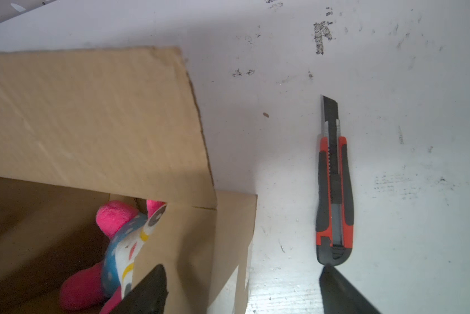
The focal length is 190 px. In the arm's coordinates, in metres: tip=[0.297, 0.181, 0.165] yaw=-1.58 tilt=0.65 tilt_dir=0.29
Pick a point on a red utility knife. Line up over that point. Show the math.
Red utility knife: at (334, 189)
Going straight down, the gripper lands at: (268, 226)
Error right in the image ≈ 0.079 m
Error up in the image ≈ 0.042 m
Image right, in the arm's axes = (cos(yaw), sin(yaw)) = (cos(-1.58), sin(-1.58)) = (-0.009, -1.000)
Image up, in the arm's axes = (-sin(yaw), cos(yaw)) = (1.000, -0.009)
Move = error right × image right + error up × image up = 0.079 × (-0.009, -1.000) + 0.042 × (1.000, -0.009) = (0.041, -0.079) m
Target = tip + move = (0.297, 0.181) + (0.041, -0.079) = (0.338, 0.102) m
Length of the move = √(0.041² + (-0.079)²) = 0.089 m
Already lined up (within 0.02 m)? 0.089 ≥ 0.02, so no
